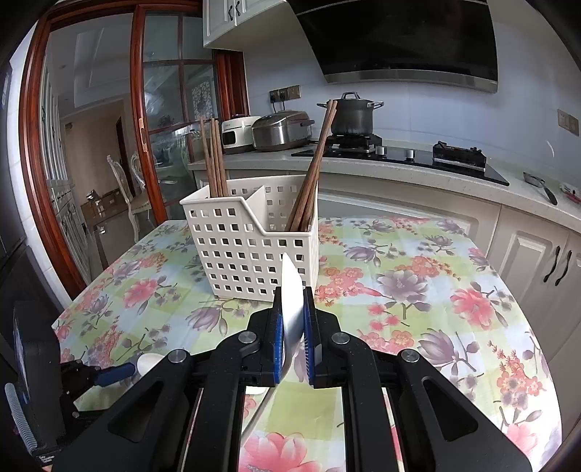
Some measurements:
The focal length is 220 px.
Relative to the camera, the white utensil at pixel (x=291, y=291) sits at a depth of 10.5 centimeters.
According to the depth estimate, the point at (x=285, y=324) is 9.6 centimeters from the camera.
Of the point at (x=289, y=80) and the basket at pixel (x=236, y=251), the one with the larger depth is the point at (x=289, y=80).
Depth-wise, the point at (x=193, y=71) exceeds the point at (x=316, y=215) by 88.7 centimeters.
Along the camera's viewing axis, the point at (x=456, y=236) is 38.3 centimeters out.
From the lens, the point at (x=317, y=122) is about 122.3 centimeters away.
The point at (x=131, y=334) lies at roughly 23.4 centimeters from the camera.
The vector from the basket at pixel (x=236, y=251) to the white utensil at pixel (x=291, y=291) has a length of 15.7 centimeters.
